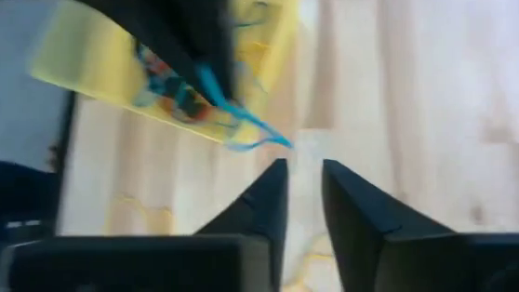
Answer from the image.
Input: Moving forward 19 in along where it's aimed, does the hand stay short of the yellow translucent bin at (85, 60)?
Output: Nope
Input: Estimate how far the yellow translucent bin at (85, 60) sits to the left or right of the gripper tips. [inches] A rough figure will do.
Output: 10 in to the left to line up with the yellow translucent bin at (85, 60).
